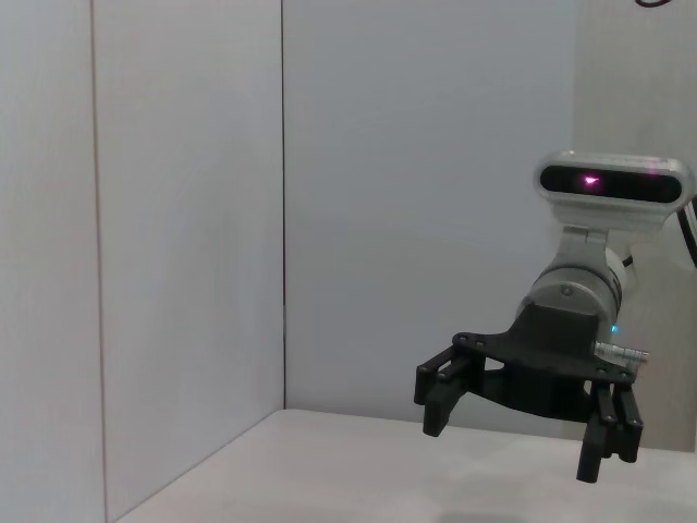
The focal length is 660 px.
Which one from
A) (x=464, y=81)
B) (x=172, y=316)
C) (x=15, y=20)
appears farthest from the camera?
(x=464, y=81)

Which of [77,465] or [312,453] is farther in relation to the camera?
[312,453]

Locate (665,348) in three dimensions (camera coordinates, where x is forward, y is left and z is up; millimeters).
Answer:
(1018, -493, -127)

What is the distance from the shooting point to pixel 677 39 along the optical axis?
1100 mm

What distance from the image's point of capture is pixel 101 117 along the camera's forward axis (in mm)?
596

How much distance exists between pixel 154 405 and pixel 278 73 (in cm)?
51.3

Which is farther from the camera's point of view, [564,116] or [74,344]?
[564,116]

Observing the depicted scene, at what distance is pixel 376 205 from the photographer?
3.097 ft

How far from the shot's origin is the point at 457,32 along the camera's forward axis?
2.936 feet

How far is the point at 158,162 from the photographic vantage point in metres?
0.683

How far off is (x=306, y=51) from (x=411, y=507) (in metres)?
0.625

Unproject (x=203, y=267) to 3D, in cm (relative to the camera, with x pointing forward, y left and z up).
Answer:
(77.4, 16.1, -0.4)

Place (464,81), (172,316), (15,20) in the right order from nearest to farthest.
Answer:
(15,20) < (172,316) < (464,81)

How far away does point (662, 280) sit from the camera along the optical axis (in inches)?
39.81

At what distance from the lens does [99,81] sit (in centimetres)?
59.3

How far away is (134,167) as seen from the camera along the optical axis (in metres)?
0.645

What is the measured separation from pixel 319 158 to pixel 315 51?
0.491 ft

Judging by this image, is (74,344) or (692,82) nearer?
(74,344)

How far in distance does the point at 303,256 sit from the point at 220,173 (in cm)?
21.9

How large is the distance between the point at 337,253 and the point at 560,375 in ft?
1.856

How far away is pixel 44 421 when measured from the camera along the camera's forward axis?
21.72 inches

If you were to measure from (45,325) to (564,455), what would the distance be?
0.621m

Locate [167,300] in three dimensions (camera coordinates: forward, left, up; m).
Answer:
(0.704, 0.184, -0.038)
